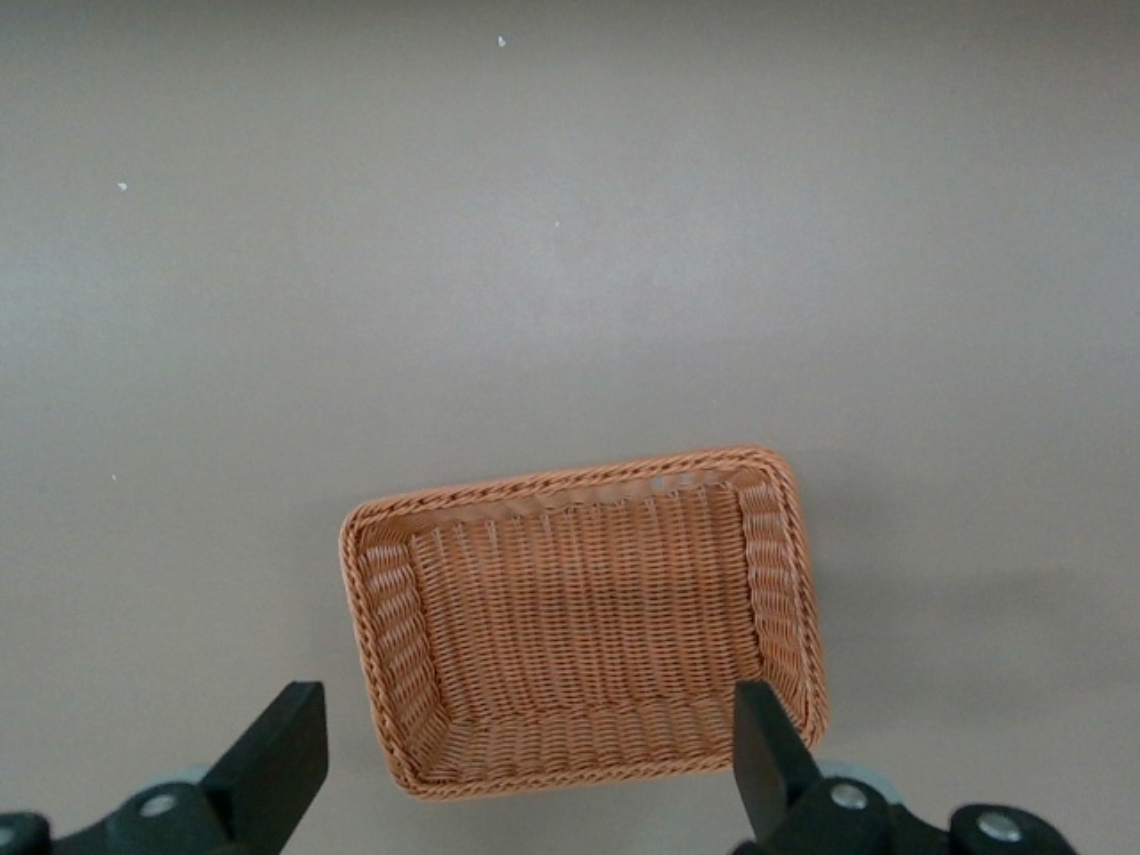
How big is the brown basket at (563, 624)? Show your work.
Physical size ≈ 34.1 cm
Opposite edges: (362, 658), (812, 596)
Apparent size = √((812 − 362)² + (658 − 596)²) = 454 px
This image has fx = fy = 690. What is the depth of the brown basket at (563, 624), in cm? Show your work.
Depth = focal length × physical size ÷ apparent size = 690 × 34.1 ÷ 454 = 51.8 cm
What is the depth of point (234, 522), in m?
0.587
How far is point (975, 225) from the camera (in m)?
0.526
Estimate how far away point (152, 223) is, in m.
0.564
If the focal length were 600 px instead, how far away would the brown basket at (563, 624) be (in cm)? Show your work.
Depth = focal length × physical size ÷ apparent size = 600 × 34.1 ÷ 454 = 45.1 cm
